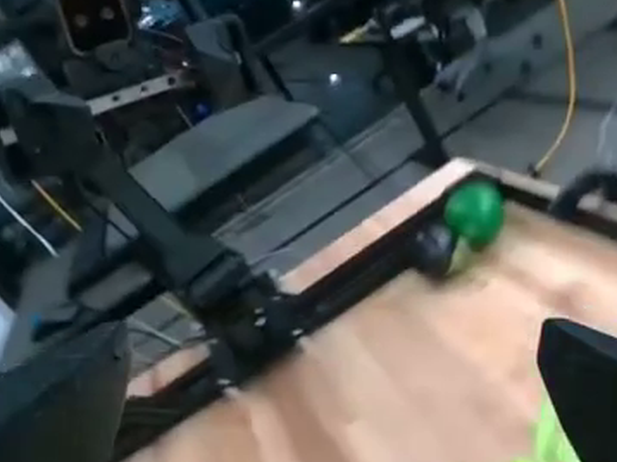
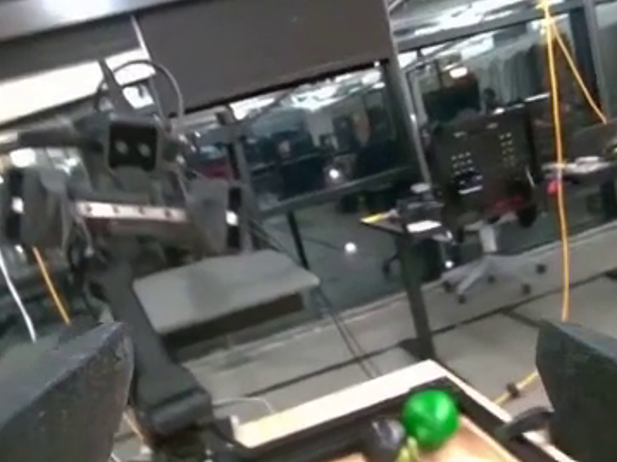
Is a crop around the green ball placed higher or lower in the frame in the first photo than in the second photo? higher
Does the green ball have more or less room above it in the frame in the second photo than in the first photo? more
